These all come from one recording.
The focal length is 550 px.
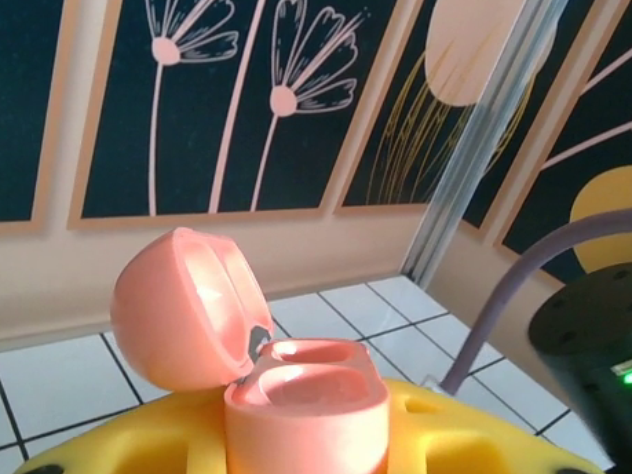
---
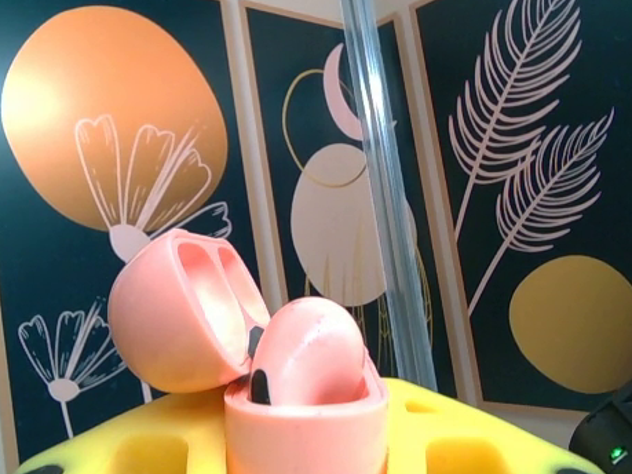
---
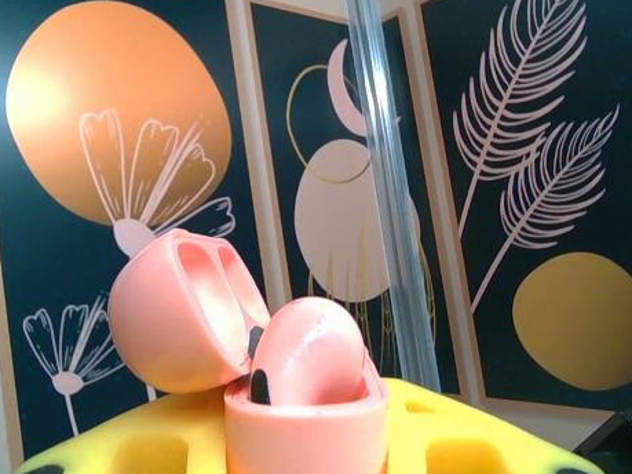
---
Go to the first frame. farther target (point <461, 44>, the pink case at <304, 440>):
point <461, 44>
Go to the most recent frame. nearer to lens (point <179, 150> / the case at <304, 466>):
the case at <304, 466>
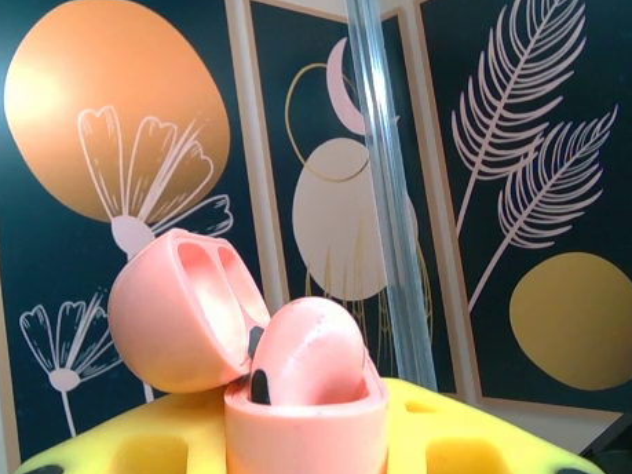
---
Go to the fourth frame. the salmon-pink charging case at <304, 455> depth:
64 mm
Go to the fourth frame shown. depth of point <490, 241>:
799 mm
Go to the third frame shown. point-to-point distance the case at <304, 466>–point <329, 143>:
782 mm
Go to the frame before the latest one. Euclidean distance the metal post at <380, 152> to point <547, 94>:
268 mm
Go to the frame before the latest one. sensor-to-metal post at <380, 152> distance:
888 mm
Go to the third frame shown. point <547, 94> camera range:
718 mm
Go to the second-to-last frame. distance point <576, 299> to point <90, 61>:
664 mm
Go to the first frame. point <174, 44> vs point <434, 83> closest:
point <174, 44>
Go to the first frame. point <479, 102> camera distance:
814 mm
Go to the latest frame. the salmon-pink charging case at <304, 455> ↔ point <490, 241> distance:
778 mm
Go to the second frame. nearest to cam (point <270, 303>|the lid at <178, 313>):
the lid at <178, 313>
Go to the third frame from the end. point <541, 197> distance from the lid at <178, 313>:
738 mm
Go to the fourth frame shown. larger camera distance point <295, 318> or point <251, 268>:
point <251, 268>
